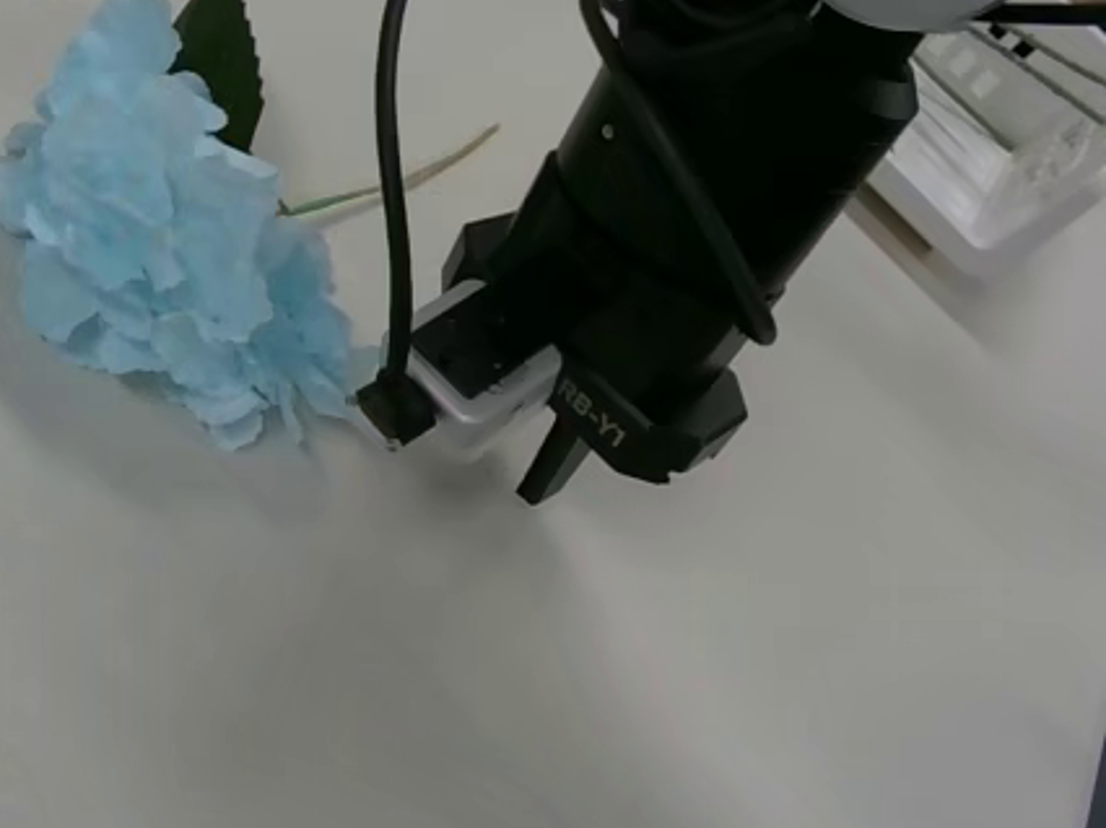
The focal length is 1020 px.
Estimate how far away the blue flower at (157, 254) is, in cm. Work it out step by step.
Actual size ~ 13.8 cm
Edges: (47, 86), (263, 416)
Size in the image = sqrt((263 - 47)**2 + (416 - 86)**2) = 394 px
Distance = focal length * actual size / size in the image = 1020 * 13.8 / 394 = 35.7 cm
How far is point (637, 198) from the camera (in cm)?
29.7
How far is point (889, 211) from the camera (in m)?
0.708
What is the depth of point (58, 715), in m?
0.309
